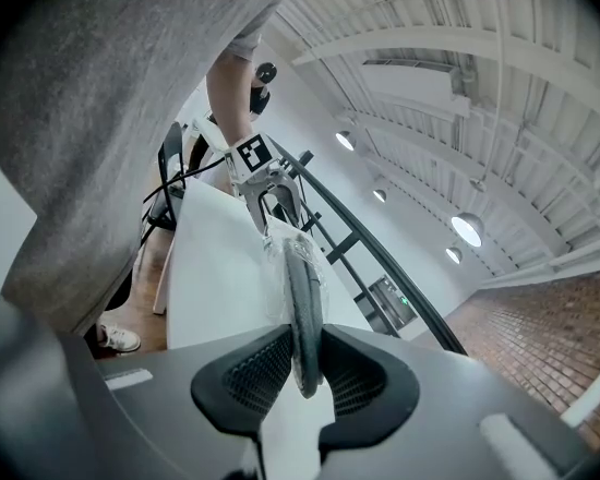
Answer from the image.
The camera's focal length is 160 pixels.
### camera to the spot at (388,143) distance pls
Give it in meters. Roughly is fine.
Approx. 3.62 meters

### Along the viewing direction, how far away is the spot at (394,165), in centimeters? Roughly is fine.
Approx. 436 centimeters

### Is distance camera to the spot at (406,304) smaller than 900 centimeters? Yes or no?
Yes

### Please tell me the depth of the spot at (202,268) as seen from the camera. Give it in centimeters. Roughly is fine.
Approx. 27 centimeters

